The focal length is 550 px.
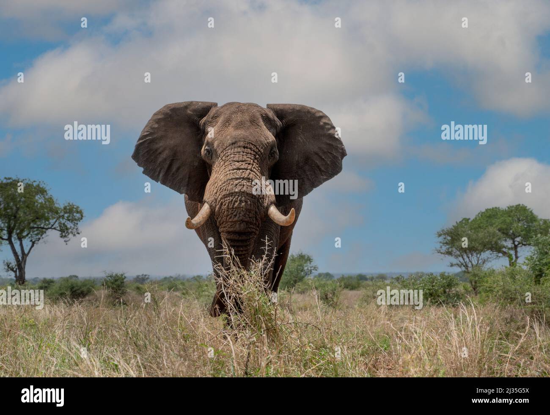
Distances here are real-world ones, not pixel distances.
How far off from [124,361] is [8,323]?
177 inches

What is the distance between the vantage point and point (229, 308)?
7184 mm

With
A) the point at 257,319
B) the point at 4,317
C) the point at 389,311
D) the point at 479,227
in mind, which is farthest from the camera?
the point at 479,227

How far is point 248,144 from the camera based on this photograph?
923 cm

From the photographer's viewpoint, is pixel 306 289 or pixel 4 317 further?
pixel 306 289

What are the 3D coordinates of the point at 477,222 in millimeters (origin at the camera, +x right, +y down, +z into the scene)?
(15095, 1136, 41125)

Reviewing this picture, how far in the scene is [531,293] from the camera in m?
13.0

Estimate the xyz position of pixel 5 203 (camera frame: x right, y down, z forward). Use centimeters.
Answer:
(-1384, -20, 2834)

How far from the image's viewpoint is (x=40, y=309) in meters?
12.4

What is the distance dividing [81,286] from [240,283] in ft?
55.0

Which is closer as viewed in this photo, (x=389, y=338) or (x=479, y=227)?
(x=389, y=338)

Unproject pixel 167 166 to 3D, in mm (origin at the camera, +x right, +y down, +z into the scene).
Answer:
(-2177, -833, 11195)

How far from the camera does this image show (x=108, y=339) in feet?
25.0

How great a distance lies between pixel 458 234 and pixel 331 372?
28683 mm

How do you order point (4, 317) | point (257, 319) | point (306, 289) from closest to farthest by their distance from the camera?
point (257, 319) < point (4, 317) < point (306, 289)

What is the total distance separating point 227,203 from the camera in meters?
8.84

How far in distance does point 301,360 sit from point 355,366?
63 cm

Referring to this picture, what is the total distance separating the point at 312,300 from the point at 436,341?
10756 millimetres

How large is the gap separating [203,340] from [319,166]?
5.92 metres

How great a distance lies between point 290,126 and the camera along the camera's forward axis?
36.8 feet

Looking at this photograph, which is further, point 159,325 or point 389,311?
point 389,311

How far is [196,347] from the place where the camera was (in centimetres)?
617
